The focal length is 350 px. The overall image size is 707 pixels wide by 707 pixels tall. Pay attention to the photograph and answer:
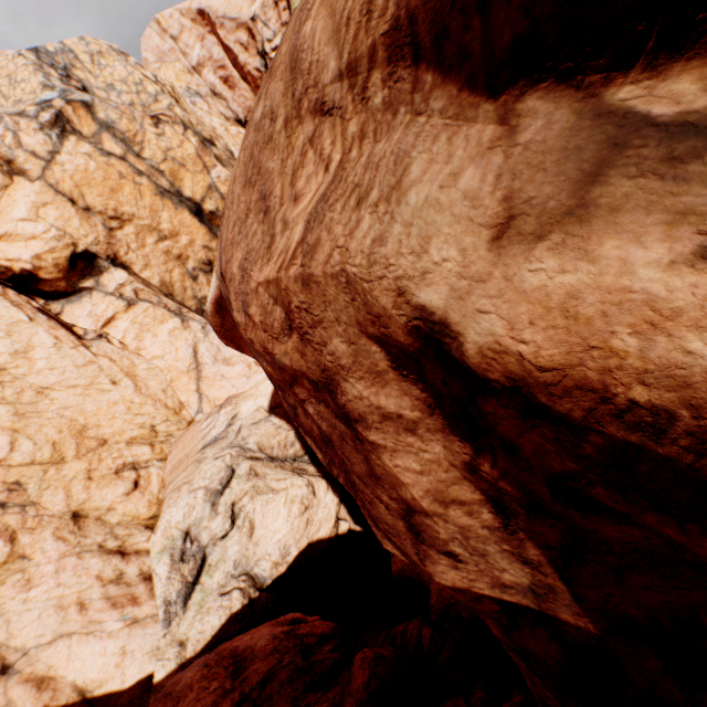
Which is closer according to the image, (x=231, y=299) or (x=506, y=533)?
(x=506, y=533)

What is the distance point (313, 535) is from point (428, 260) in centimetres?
1360

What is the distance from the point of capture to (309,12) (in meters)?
3.68

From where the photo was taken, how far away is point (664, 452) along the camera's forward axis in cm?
151

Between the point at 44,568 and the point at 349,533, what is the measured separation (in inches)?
415

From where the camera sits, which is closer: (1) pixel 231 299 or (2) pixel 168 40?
(1) pixel 231 299

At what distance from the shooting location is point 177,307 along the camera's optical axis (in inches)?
800

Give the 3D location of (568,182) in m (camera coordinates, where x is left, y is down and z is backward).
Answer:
(-1.11, -0.88, -1.83)

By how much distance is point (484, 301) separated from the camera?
6.96 ft

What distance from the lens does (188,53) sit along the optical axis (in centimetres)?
3553

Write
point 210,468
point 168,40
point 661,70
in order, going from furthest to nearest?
point 168,40, point 210,468, point 661,70

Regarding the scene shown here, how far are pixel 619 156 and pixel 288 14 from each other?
38102mm

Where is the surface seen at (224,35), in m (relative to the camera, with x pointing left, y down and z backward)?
(11.66, -28.78, -32.03)

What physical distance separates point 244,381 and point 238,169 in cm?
1525

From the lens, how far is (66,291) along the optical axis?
19.0 meters

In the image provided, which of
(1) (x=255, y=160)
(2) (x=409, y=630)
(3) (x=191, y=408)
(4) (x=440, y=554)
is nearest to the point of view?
(4) (x=440, y=554)

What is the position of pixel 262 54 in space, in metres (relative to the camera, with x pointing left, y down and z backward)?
(8.19, -26.84, -31.75)

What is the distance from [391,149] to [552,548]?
3.66 metres

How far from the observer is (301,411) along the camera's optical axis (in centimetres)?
570

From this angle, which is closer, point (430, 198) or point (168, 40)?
point (430, 198)

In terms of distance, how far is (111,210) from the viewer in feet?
66.3

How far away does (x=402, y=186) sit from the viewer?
2625 mm

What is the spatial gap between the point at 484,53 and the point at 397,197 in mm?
976
